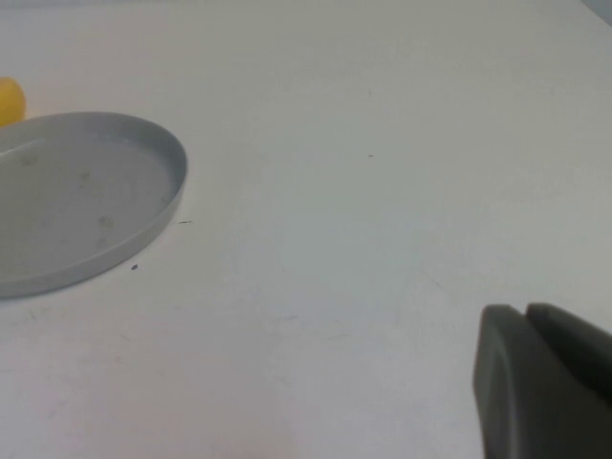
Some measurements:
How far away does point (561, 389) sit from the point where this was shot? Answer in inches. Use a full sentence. Relative to the camera, point (561, 389) sits at a depth of 3.3 in.
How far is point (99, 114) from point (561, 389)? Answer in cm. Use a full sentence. Point (561, 389) lies at a distance from point (99, 114) of about 42.4 cm.
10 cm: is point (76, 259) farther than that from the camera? Yep
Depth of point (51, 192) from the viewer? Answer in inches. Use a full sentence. Point (51, 192) lies at roughly 15.3 in from the camera.
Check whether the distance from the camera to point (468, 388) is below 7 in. Nope
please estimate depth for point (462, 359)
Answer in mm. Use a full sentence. Relative to the camera, point (462, 359) sits at a depth of 284 mm.
